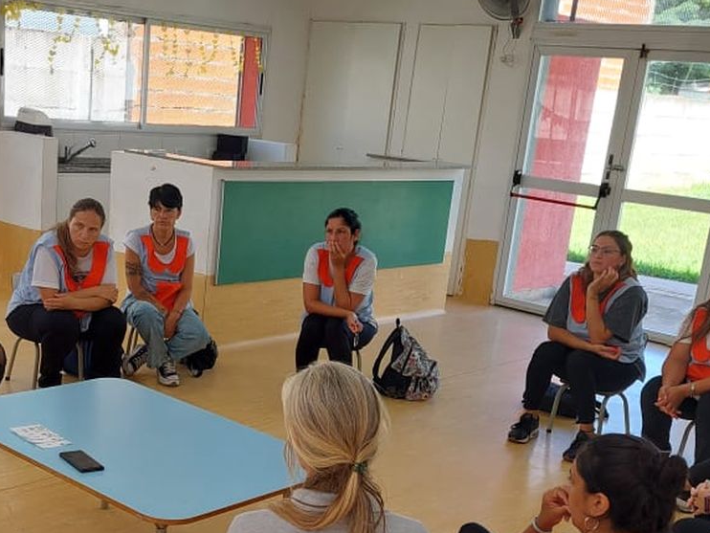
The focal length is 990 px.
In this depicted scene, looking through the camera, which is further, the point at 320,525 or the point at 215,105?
the point at 215,105

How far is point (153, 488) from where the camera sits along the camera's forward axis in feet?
8.59

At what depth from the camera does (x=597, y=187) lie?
790 centimetres

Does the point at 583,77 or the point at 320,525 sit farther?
the point at 583,77

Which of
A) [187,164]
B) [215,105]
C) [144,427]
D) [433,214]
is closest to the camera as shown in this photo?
[144,427]

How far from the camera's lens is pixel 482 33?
8.36 metres

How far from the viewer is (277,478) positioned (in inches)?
110

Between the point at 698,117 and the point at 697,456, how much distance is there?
149 inches

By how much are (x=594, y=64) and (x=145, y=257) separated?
13.9 feet

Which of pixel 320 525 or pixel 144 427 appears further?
pixel 144 427

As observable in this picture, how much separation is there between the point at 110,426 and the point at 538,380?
105 inches

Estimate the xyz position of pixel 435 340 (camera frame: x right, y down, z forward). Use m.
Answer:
(0.56, 0.53, 7.02)

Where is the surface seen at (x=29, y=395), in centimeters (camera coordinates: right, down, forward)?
(-113, 44, 329)

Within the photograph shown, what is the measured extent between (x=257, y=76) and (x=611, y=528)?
767cm

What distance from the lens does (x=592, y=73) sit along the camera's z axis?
26.0 feet

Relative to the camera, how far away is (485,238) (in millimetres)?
8531

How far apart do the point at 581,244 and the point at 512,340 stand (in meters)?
1.28

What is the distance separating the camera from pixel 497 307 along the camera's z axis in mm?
8385

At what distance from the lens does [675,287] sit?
307 inches

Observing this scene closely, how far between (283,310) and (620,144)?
9.84 ft

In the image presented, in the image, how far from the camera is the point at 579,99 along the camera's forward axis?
8004mm

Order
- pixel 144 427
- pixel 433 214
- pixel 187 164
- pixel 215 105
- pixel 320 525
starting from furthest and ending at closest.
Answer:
pixel 215 105, pixel 433 214, pixel 187 164, pixel 144 427, pixel 320 525

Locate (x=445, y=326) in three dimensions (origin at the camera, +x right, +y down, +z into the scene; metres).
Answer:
(0.66, 0.46, 7.48)
